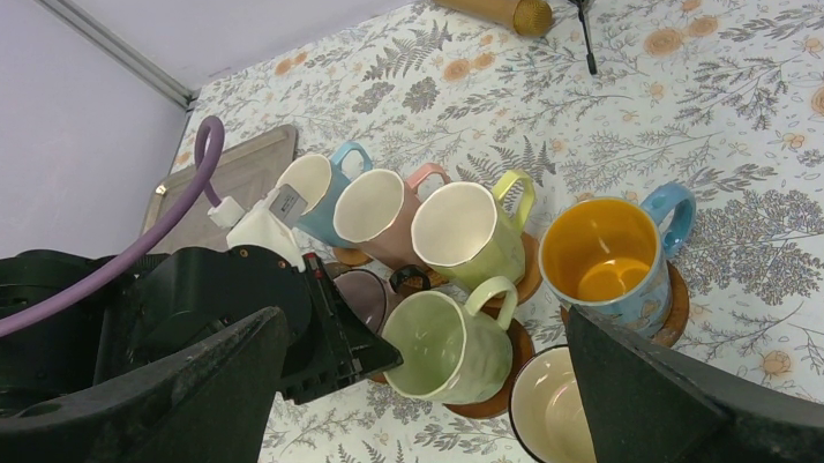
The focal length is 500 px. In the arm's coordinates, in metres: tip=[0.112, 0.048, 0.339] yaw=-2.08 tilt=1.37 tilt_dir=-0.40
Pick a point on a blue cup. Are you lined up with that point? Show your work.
Blue cup: at (605, 248)
Where the gripper would land, going straight down: (619, 436)
Offset right in the image ≈ 0.021 m (measured in the arm's xy plane; from this camera angle, the point appears left of the landing spot)
Offset up in the image ≈ 0.149 m
Image right, in the arm's axes = (cos(yaw), sin(yaw)) = (cos(-2.08), sin(-2.08)) = (-0.487, -0.873)
Image up, in the arm's axes = (-sin(yaw), cos(yaw)) = (0.873, -0.487)
Move = offset right * image right + offset up * image up = 0.021 * (-0.487, -0.873) + 0.149 * (0.873, -0.487) = (0.120, -0.091) m
Goal = tip + move = (0.112, 0.048) + (0.120, -0.091) = (0.232, -0.043) m
Distance to move = sqrt(0.120^2 + (-0.091)^2) = 0.151 m
Lined up (within 0.02 m)? 0.151 >= 0.02, so no
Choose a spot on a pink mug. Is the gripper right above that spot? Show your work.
Pink mug: at (377, 204)
Where the gripper would land, going straight down: (619, 436)
Offset right in the image ≈ -0.180 m
Offset up in the image ≈ 0.222 m
Image right, in the arm's axes = (cos(yaw), sin(yaw)) = (cos(-2.08), sin(-2.08)) = (-0.487, -0.873)
Image up, in the arm's axes = (-sin(yaw), cos(yaw)) = (0.873, -0.487)
Move = offset right * image right + offset up * image up = -0.180 * (-0.487, -0.873) + 0.222 * (0.873, -0.487) = (0.281, 0.049) m
Goal = tip + move = (0.112, 0.048) + (0.281, 0.049) = (0.393, 0.097) m
Distance to move = sqrt(0.281^2 + 0.049^2) = 0.285 m
Lined up (within 0.02 m)? 0.285 >= 0.02, so no
